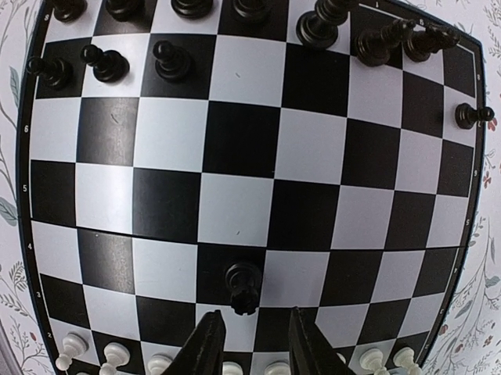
What is the lateral distance, with direction, from the gripper tips to the checkered board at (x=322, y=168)?

right 0.031 metres

Is the black pawn at (x=110, y=66) rightward of where the gripper currently is?

no

What's the forward offset of the black pawn at (x=110, y=66) from the fingertips along the tool axis?

about 0.049 metres

